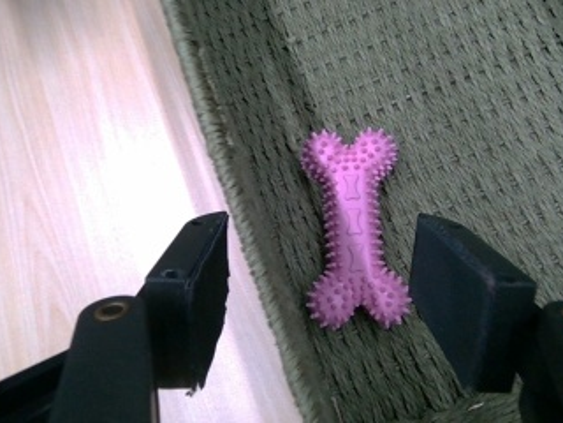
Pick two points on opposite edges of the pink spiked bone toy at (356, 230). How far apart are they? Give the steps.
Real span ≈ 9.5 cm
Edges: (353, 142), (359, 306)
Span in the image = √((359 - 353)² + (306 - 142)²) = 164 px
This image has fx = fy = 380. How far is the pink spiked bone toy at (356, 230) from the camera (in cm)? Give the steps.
Depth = focal length × real span / span in the image = 380 × 9.5 / 164 = 22.0 cm
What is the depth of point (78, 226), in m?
0.28
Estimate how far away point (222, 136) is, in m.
0.14
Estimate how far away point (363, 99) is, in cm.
26.3
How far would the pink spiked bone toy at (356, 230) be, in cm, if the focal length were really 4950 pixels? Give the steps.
Depth = focal length × real span / span in the image = 4950 × 9.5 / 164 = 286.7 cm
